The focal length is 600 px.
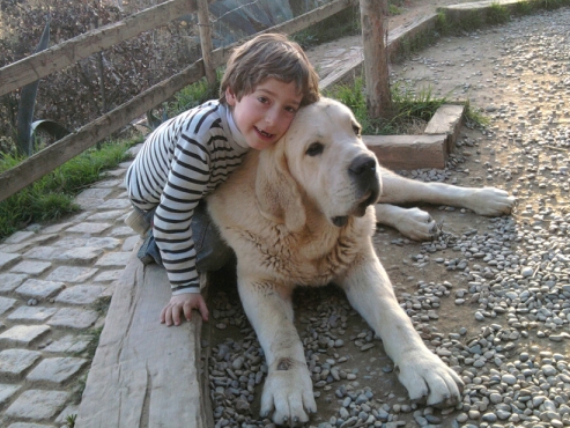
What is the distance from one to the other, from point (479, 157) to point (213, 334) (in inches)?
97.2

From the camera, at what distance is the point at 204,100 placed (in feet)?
20.3

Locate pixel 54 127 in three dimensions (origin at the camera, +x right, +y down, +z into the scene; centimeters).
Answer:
(-212, -79, 552)

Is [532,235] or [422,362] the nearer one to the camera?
[422,362]

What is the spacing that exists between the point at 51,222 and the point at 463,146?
313 centimetres

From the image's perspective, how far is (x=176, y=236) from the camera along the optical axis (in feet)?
8.71

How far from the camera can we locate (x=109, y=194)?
190 inches

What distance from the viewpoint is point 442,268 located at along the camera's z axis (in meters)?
3.05

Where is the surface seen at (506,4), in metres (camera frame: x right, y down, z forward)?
(3.07, -2.90, 8.09)

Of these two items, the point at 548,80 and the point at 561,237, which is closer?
the point at 561,237

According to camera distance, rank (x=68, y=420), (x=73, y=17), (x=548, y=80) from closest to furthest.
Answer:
1. (x=68, y=420)
2. (x=548, y=80)
3. (x=73, y=17)

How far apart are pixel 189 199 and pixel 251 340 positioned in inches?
28.3

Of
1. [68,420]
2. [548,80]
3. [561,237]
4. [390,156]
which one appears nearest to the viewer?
[68,420]

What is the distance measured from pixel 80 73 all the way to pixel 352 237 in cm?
578

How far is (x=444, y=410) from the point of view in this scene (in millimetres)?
2140

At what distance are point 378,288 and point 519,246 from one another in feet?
3.12

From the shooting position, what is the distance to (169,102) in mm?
6797

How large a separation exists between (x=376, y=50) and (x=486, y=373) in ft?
9.18

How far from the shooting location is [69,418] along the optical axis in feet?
8.13

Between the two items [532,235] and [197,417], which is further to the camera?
[532,235]

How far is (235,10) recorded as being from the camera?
320 inches

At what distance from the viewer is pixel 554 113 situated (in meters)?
4.80

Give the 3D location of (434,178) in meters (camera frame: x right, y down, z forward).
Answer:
(1.02, -0.24, 4.04)
